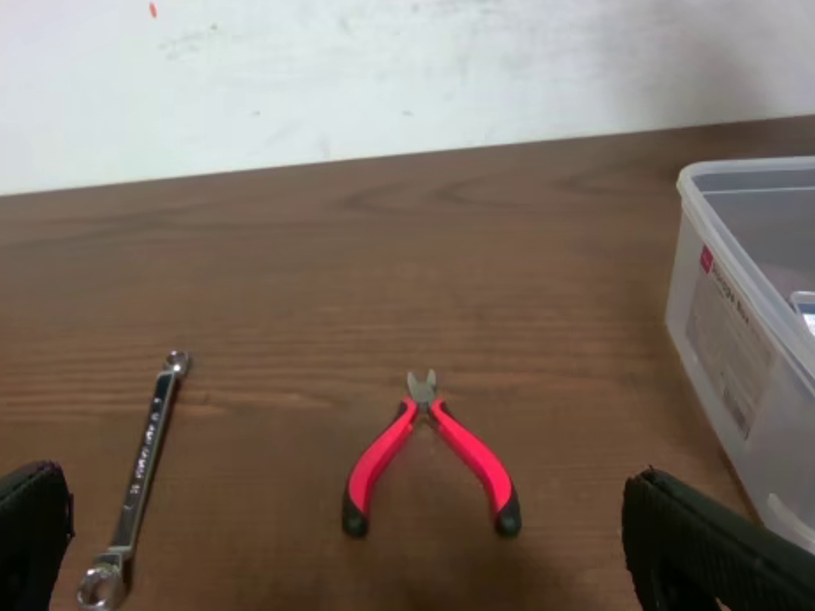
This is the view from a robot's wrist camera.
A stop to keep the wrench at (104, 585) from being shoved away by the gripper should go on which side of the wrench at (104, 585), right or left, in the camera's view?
left
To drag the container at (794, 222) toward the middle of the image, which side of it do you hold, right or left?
left
